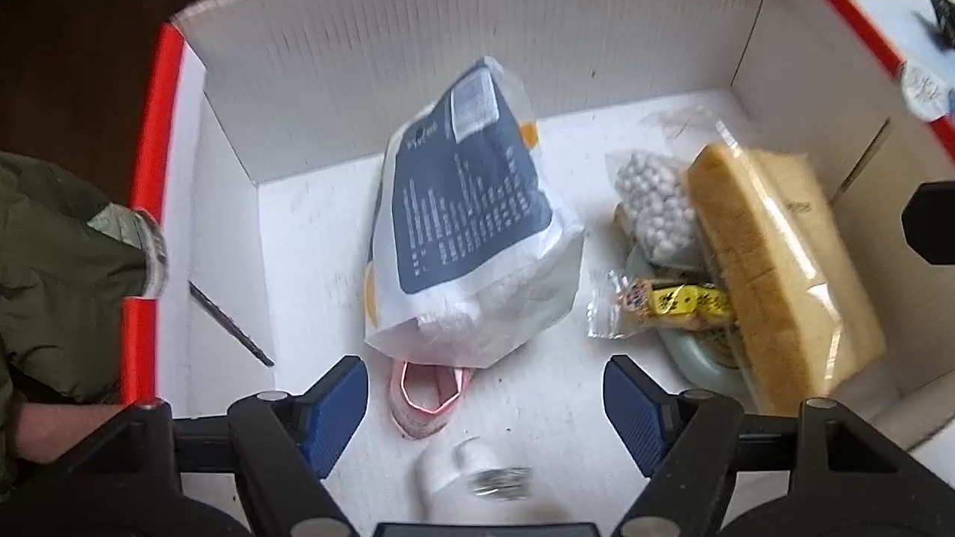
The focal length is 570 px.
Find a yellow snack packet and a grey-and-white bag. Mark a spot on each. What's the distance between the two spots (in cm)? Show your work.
Yellow snack packet: pixel (665, 303), depth ~ 19.9 cm
Grey-and-white bag: pixel (469, 213), depth ~ 18.7 cm
Difference across the image ~ 7.8 cm
Depth difference = 19.9 - 18.7 = 1.2 cm
Total distance = sqrt(difference across the image**2 + depth difference**2) = sqrt(7.8**2 + 1.2**2) = 7.9 cm
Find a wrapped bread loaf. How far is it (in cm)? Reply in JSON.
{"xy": [786, 258], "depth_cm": 17.7}
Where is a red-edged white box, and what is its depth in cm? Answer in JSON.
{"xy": [492, 32], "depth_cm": 23.5}
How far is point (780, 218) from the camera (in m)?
0.18
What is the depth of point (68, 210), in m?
0.42
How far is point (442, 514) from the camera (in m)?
0.19
